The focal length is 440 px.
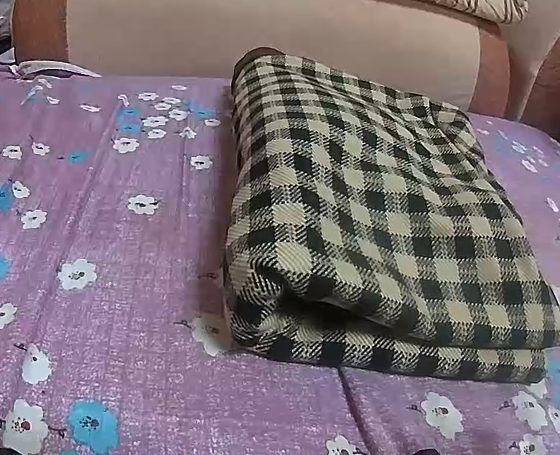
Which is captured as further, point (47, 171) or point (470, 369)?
point (47, 171)

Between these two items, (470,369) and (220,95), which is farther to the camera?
(220,95)

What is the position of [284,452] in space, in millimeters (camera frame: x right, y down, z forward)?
(4, 95, 171)

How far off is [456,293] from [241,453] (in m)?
0.15

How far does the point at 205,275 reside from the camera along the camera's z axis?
256 millimetres

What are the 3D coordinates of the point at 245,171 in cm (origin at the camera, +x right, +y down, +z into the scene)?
(-2.0, -3.3, 25.9)

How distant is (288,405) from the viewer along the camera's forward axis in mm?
193

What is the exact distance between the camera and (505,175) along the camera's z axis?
1.555 feet

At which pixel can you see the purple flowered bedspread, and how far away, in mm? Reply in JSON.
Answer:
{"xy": [6, 348], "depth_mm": 181}

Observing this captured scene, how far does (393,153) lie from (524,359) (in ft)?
0.53

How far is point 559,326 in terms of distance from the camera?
0.23 meters

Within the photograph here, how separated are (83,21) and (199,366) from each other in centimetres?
54.4

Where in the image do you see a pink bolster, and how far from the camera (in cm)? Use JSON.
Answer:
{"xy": [257, 39], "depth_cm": 59.1}

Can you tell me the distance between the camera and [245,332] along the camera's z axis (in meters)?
0.20

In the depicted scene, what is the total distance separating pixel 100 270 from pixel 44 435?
109 mm

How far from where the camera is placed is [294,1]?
1.900 ft

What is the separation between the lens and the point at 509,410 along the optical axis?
0.697ft

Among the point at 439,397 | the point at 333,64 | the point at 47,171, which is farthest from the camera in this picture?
the point at 333,64

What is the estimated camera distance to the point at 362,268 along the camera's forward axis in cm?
20.8

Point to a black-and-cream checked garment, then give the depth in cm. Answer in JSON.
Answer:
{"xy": [379, 219], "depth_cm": 25.9}
